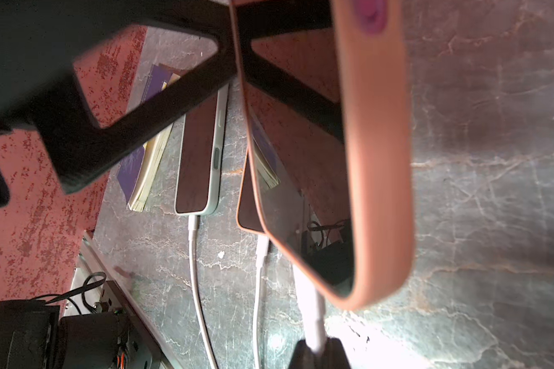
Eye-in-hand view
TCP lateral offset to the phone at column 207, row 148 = Left: 11.9 centimeters
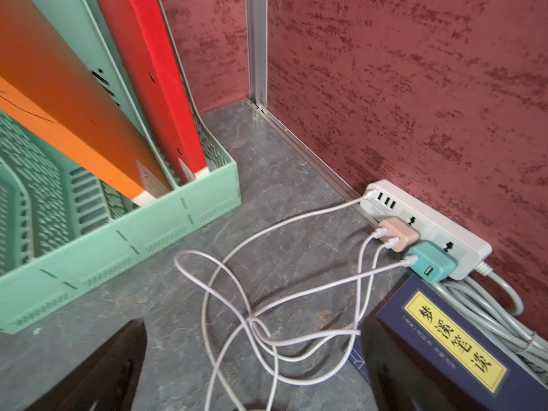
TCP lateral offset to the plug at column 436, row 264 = Right: 21.6 centimeters
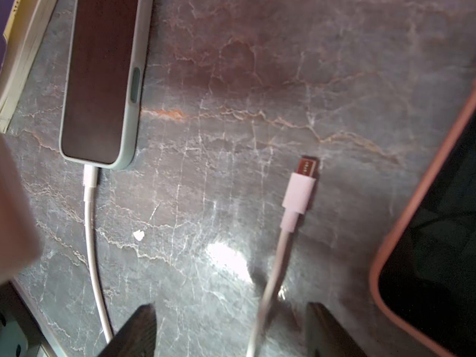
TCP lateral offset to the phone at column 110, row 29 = Left: 8.4 centimeters
